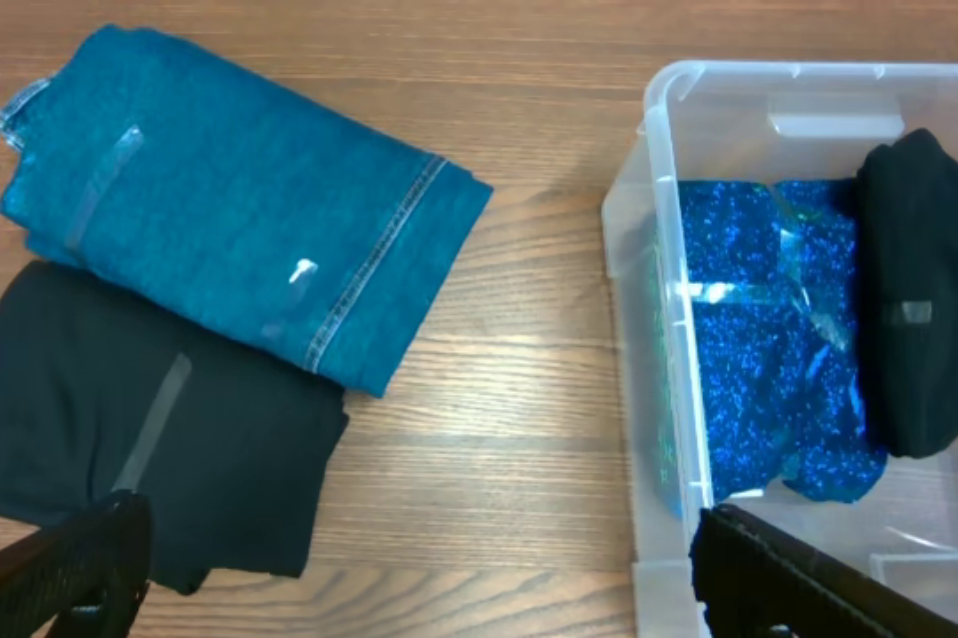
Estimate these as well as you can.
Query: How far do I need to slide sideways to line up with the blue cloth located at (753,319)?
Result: Right 8.3 in.
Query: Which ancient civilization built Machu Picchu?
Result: The Inca
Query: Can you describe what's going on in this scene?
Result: Folded fabric items with strips of clear tape on them are laid out on a wooden surface and in a clear plastic bin. A teal denim-like piece and a black piece lie on the left, while a sparkly blue piece and a black bundle sit in the bin on the right. Dark gripper fingers reach in from the bottom edge.
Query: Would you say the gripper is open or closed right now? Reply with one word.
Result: Open
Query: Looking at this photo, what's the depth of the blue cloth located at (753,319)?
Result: 14.7 in.
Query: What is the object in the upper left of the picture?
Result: It is a folded piece of teal-blue, denim-like fabric with a stitched seam.
